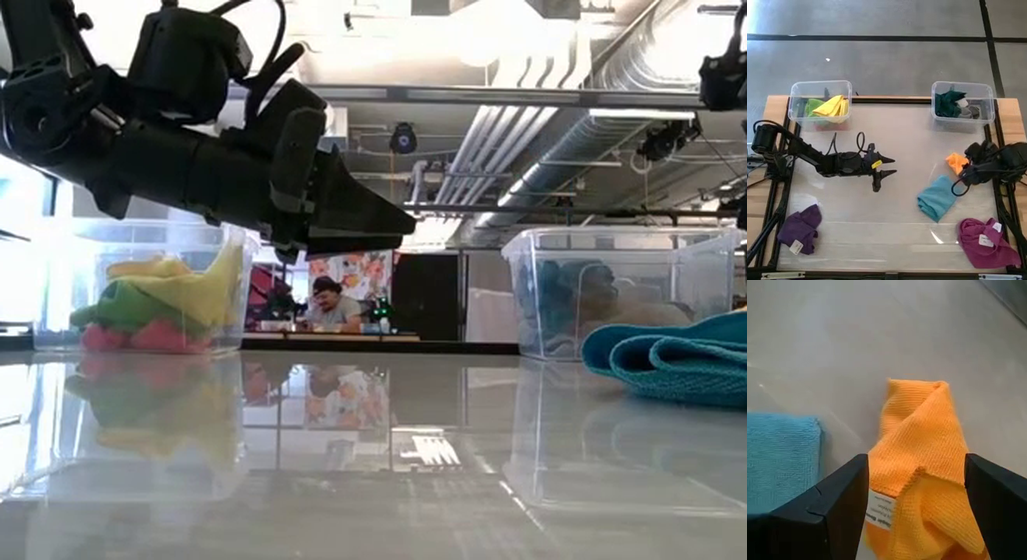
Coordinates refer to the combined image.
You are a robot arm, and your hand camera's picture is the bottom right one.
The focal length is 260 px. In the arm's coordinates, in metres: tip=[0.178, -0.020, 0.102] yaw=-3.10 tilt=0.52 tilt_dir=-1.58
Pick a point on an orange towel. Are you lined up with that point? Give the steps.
Orange towel: pixel (920, 467)
Going straight down, the gripper lands at: (909, 465)
Gap right in the picture ≈ 0.007 m
Gap up in the picture ≈ -0.001 m
Picture right, in the arm's axes = (cos(yaw), sin(yaw)) = (cos(-3.10), sin(-3.10)) = (-0.999, -0.042)
Picture up, in the arm's axes = (-sin(yaw), cos(yaw)) = (0.042, -0.999)
Move = gap right × picture right + gap up × picture up = 0.007 × (-0.999, -0.042) + (-0.001) × (0.042, -0.999) = (-0.007, 0.001) m
Target = tip + move = (0.178, -0.020) + (-0.007, 0.001) = (0.171, -0.019) m
Length of the move = √((-0.007)² + 0.001²) = 0.007 m
Lined up (within 0.02 m)? 0.007 < 0.02, so yes
